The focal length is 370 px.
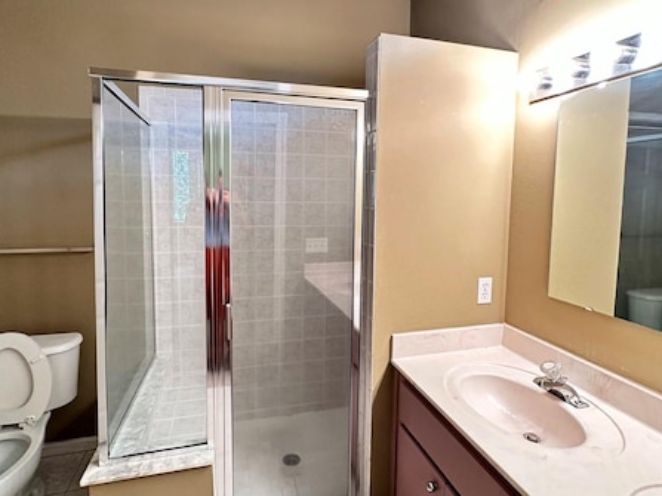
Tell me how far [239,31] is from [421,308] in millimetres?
1846

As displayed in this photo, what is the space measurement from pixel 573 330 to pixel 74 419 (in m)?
2.63

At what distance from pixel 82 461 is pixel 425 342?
2110mm

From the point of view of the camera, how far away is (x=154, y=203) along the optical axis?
2089 mm

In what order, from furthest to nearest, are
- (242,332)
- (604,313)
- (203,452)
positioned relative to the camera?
1. (242,332)
2. (203,452)
3. (604,313)

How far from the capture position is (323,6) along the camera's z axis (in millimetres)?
2192

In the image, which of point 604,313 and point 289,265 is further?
point 289,265

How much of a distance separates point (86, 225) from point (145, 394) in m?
0.99

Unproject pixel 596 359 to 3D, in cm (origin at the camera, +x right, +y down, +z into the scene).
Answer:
(90, 37, 132)

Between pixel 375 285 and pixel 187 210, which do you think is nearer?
pixel 375 285

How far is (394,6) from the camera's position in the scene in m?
2.31

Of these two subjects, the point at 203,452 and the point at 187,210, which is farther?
the point at 187,210

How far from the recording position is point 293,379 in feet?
6.83

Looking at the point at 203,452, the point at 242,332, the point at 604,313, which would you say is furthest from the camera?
the point at 242,332

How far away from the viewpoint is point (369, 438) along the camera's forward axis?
1695mm

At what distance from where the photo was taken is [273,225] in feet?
6.57

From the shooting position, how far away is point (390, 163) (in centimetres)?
149

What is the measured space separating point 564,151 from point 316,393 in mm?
1645

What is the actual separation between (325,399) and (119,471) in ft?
3.22

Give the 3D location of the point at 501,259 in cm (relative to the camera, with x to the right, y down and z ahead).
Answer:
(76, 5, 170)

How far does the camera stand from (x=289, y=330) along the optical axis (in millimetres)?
2109

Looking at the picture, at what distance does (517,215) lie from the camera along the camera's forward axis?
5.35 feet

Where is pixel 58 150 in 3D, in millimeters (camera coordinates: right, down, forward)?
(-1503, -543, 1973)
